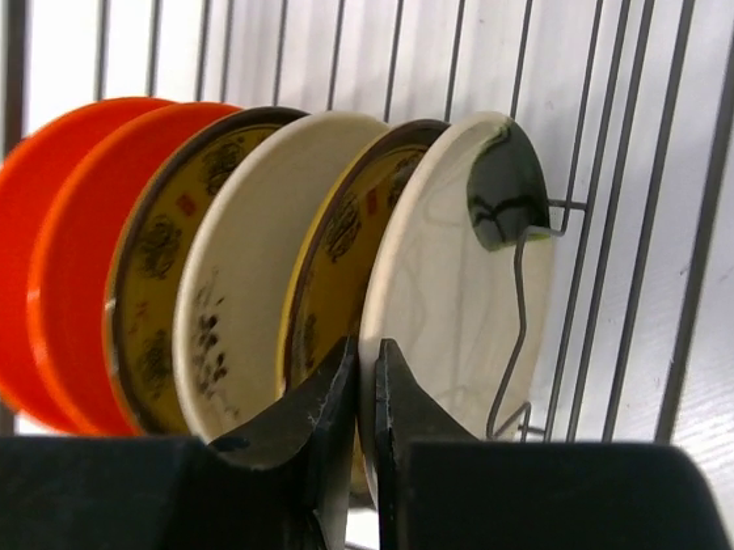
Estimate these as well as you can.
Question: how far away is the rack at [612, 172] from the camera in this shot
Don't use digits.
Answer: two hundred forty-one millimetres

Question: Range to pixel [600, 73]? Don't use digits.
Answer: two hundred thirty-nine millimetres

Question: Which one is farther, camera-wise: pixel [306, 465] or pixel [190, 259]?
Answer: pixel [190, 259]

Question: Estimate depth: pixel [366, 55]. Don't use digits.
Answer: two hundred seventy-two millimetres

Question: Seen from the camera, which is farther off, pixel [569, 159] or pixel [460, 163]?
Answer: pixel [569, 159]

